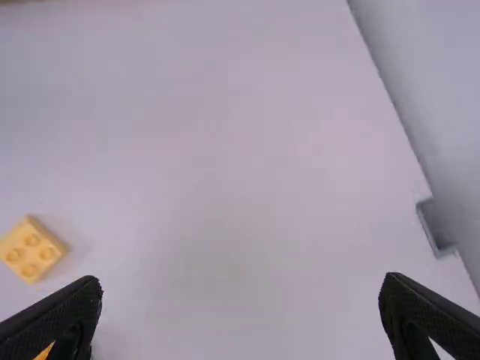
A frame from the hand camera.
Robot, how far forward along the gripper's axis is the yellow block seen at <31, 250> from your fingertips? Use a full sentence. Moving straight along its axis, the tool tip reaches the level of the yellow block seen at <31, 250> after 4.3 inches.
Operator question: is the yellow block seen at <31, 250> to the gripper's left in this view? Write 1 for yes and 0 for no. 1
